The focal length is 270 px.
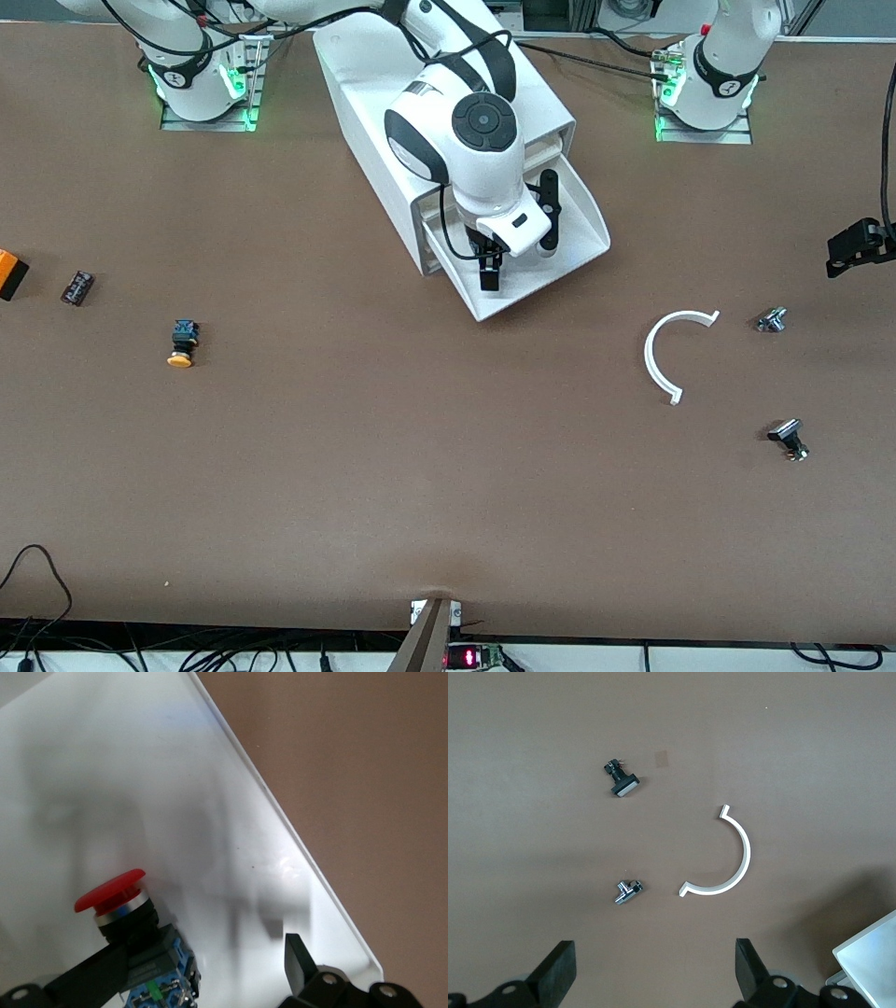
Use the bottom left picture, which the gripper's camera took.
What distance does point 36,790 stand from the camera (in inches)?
6.14

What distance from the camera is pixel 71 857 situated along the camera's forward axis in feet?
0.520

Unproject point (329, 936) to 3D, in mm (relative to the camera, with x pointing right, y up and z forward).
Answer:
(62, -57, 160)

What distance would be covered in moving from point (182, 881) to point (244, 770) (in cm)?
7.3

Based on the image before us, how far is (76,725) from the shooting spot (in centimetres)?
15.3

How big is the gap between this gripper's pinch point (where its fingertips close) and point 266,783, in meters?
0.183

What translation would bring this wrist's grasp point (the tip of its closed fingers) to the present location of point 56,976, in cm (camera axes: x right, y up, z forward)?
(-9.4, -2.5, 0.3)

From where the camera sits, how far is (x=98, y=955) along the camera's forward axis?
0.123 meters

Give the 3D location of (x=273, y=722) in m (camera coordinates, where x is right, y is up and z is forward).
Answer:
(0.050, 0.125, 0.285)

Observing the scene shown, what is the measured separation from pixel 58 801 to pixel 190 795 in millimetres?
77

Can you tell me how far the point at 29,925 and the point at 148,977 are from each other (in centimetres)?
8.8

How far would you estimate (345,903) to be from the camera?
11.71 inches

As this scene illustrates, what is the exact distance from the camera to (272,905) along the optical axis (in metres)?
0.159

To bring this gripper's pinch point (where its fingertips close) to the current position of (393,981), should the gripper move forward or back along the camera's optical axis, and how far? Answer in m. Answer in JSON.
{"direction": "forward", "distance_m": 0.139}

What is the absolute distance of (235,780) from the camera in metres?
0.153

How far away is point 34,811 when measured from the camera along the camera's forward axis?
0.515ft

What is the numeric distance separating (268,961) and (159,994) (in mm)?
65

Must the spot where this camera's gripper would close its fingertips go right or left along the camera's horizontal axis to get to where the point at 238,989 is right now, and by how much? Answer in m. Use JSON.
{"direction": "right", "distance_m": 0.018}

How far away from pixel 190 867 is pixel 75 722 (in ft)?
0.346

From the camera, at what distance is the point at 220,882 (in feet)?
0.519

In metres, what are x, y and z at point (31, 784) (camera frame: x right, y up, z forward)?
(-0.113, 0.033, 0.156)
